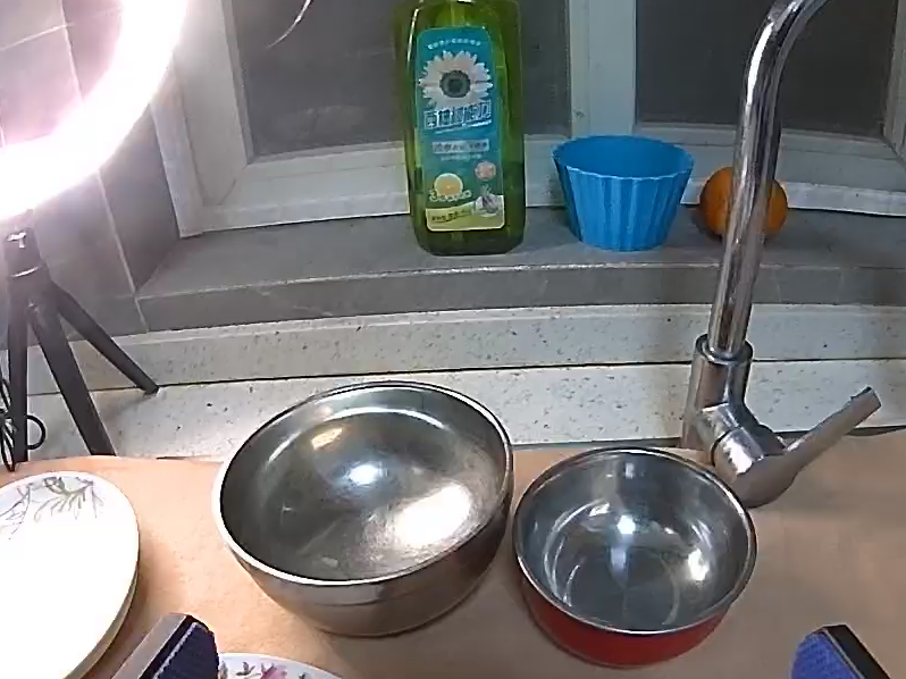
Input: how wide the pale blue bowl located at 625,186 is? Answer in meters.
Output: 0.093 m
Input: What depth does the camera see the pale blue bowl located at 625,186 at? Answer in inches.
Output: 19.3 in
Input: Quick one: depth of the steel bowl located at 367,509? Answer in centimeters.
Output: 36.5 cm
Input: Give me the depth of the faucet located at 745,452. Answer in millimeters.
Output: 376 mm
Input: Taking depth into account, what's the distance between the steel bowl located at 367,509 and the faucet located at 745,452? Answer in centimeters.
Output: 21.0 cm
